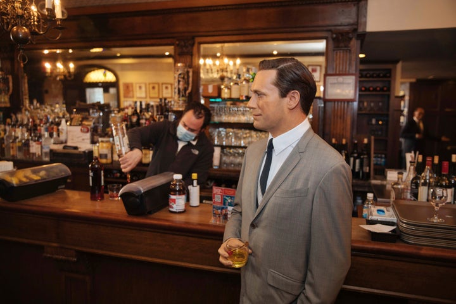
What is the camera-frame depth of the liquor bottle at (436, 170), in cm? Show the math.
Edge pixels: (436, 155), (436, 183)
Real size parallel to the image plane ≈ 22.4 cm
Size in the image = 183 - 155 = 28 px
Focal length ≈ 350 px
Depth = focal length * real size / size in the image = 350 * 22.4 / 28 = 280.0 cm
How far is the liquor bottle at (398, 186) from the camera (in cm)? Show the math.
Edge pixels: (397, 172), (397, 199)
Real size parallel to the image plane ≈ 22.2 cm
Size in the image = 199 - 172 = 27 px
Depth = focal length * real size / size in the image = 350 * 22.2 / 27 = 287.8 cm
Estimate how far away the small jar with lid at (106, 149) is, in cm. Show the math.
Edge pixels: (105, 137), (105, 163)
Real size parallel to the image plane ≈ 33.3 cm
Size in the image = 163 - 137 = 26 px
Depth = focal length * real size / size in the image = 350 * 33.3 / 26 = 448.3 cm
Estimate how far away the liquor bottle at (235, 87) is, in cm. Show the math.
Edge pixels: (235, 76), (235, 98)
Real size parallel to the image plane ≈ 29.2 cm
Size in the image = 98 - 76 = 22 px
Depth = focal length * real size / size in the image = 350 * 29.2 / 22 = 464.5 cm
